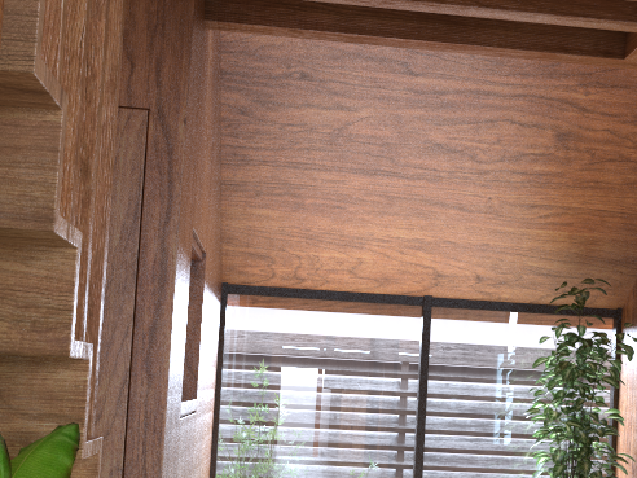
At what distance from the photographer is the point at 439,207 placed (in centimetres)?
609

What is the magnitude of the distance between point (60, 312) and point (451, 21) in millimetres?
2732

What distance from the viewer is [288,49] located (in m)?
5.27

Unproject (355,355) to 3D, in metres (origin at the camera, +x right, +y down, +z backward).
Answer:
(0.22, 0.68, -6.70)

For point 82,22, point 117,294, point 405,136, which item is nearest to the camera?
point 82,22

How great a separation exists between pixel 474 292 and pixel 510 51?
258cm

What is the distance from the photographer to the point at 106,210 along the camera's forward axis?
7.98 ft

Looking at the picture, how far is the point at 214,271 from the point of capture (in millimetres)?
5803

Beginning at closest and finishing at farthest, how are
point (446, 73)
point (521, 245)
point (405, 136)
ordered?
point (446, 73) < point (405, 136) < point (521, 245)

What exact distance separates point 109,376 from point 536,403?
3371mm

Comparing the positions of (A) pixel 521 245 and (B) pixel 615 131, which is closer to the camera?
(B) pixel 615 131

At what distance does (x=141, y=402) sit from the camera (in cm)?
363

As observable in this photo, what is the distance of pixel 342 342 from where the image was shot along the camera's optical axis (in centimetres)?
671

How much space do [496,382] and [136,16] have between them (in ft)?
12.1

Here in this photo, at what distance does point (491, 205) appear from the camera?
239 inches

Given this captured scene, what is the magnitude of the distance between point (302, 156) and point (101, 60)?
3575 mm

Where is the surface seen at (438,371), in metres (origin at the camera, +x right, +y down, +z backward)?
(0.70, 0.78, -6.70)

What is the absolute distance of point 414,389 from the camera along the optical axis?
6689mm

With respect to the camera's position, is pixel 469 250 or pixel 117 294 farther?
pixel 469 250

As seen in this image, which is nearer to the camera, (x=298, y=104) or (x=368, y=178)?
(x=298, y=104)

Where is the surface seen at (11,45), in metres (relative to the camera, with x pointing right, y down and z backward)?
(-0.39, -0.24, -1.52)

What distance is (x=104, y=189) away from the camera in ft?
8.00

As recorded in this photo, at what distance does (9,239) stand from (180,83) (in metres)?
1.99
